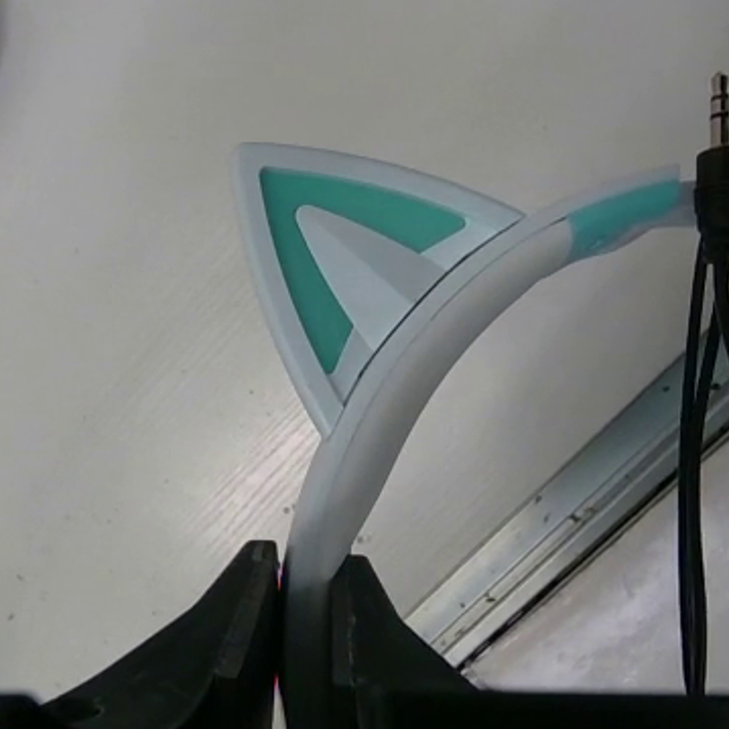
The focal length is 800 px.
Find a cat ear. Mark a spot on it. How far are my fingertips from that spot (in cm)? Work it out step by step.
Where the fingertips would meet: at (306, 563), depth ≈ 14.9 cm
Cat ear: at (350, 238), depth ≈ 13.4 cm
Ahead = object depth - fingertip depth = 13.4 - 14.9 = -1.5 cm
Right of the fingertips ≈ 0.8 cm
Down from the fingertips ≈ -5.6 cm
Straight-line distance = √(ahead² + right² + down²) = √((-1.5)² + 0.8² + (-5.6)²) = 5.9 cm
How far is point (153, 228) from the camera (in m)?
0.415
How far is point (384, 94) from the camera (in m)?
0.380
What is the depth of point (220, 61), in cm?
39.3
